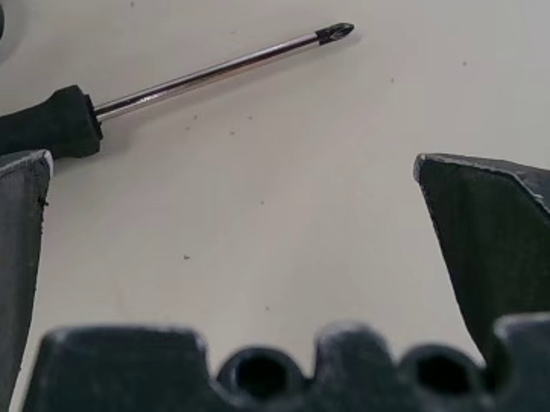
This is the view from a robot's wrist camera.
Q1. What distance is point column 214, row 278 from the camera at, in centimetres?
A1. 19.2

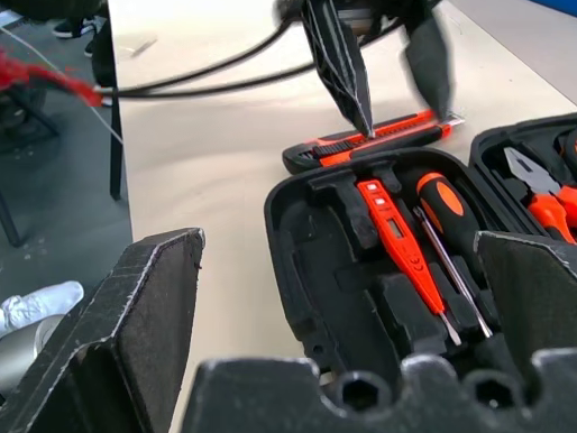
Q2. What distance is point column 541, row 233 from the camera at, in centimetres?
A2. 25.0

